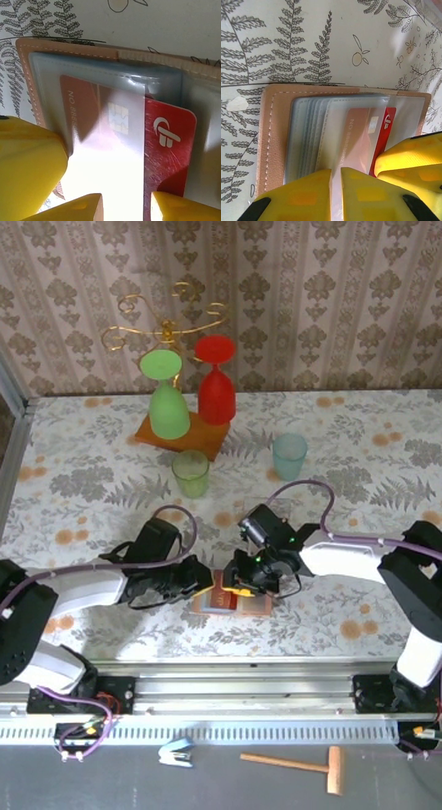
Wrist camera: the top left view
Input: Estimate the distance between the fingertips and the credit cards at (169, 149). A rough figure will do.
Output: Around 3cm
